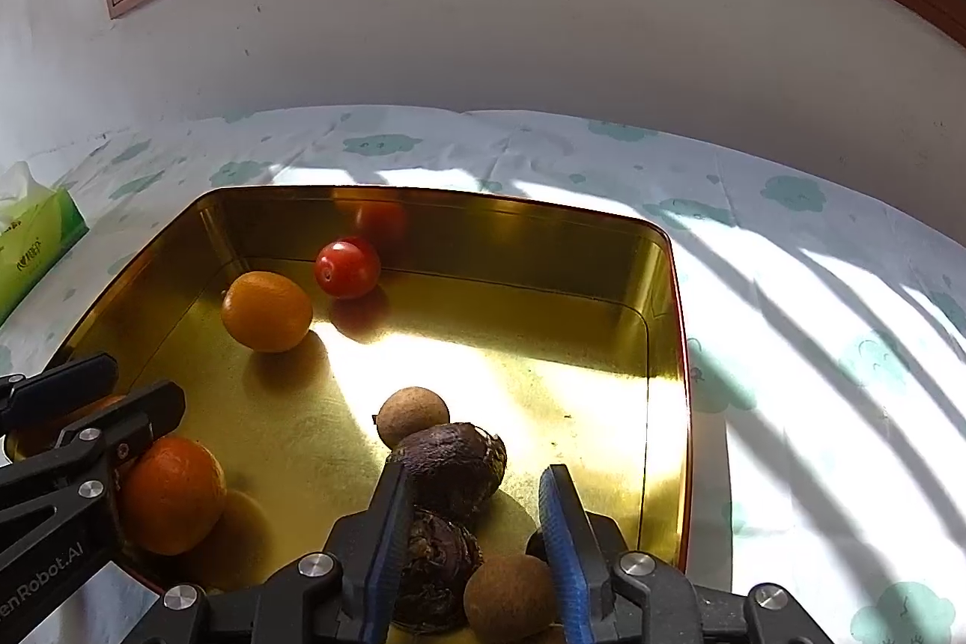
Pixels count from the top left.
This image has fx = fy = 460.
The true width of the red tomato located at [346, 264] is 3.0 centimeters.
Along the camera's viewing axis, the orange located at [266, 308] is 17.4 centimeters out.
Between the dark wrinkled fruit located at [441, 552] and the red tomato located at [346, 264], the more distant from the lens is the red tomato.
